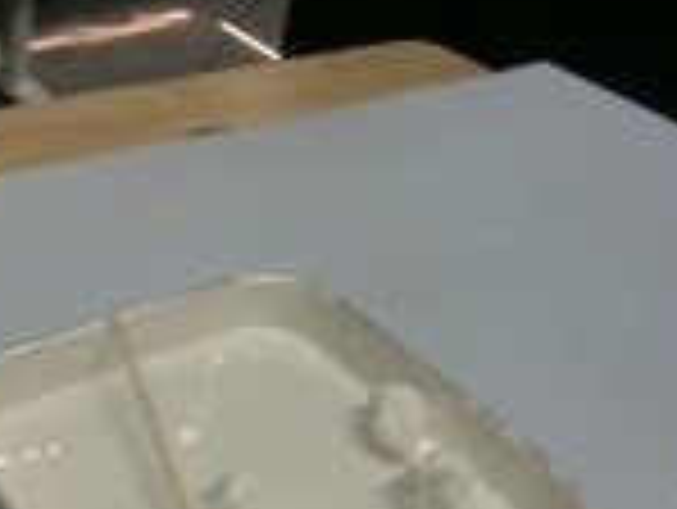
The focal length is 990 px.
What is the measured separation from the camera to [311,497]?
0.296 m

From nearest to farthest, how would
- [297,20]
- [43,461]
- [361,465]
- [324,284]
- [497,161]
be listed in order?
[43,461] < [361,465] < [324,284] < [497,161] < [297,20]

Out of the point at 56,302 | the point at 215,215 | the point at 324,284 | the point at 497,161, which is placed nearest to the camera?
the point at 56,302

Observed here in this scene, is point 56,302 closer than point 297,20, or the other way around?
point 56,302

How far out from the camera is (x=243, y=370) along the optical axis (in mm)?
340

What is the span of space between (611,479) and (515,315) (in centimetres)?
8.9

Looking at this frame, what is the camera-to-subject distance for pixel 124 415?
305 mm

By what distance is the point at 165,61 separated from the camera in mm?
2143

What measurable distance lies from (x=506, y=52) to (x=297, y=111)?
675 millimetres

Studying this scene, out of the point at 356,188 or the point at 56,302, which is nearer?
the point at 56,302

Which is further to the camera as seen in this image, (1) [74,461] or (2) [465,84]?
(2) [465,84]

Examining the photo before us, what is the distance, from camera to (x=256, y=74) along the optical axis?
617 millimetres

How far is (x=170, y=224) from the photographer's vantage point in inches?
16.18

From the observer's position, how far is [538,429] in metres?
0.352

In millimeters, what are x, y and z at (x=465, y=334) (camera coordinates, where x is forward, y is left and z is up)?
(392, -47, -31)

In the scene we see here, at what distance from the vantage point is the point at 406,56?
2.262ft

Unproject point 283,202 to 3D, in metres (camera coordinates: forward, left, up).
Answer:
(0.449, 0.026, 0.023)

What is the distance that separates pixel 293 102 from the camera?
589 mm

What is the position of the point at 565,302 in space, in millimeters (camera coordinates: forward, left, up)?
(428, -91, -21)

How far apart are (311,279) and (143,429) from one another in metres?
0.119

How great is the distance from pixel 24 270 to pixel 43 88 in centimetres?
164.8

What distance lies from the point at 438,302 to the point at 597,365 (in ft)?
0.209

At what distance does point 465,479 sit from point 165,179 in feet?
0.689
